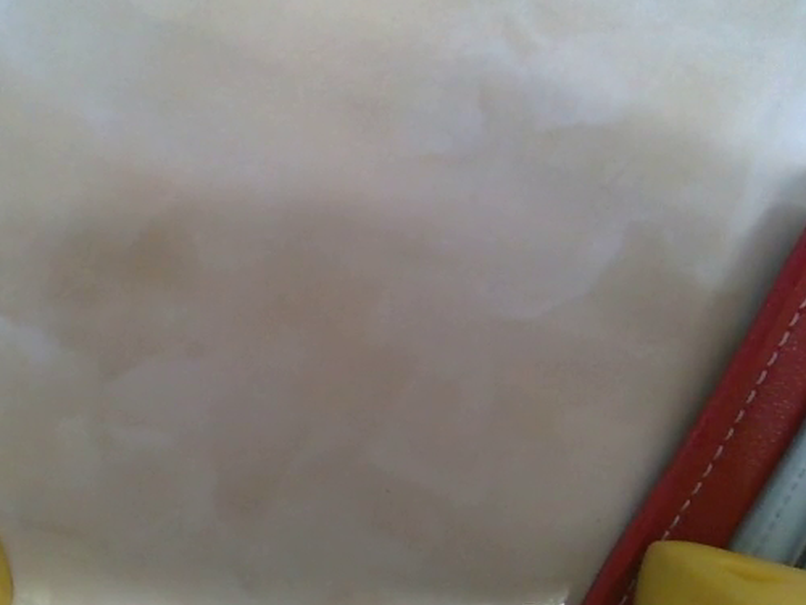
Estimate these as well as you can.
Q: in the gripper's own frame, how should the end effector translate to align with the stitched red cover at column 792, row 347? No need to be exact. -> right 0.06 m; up 0.03 m
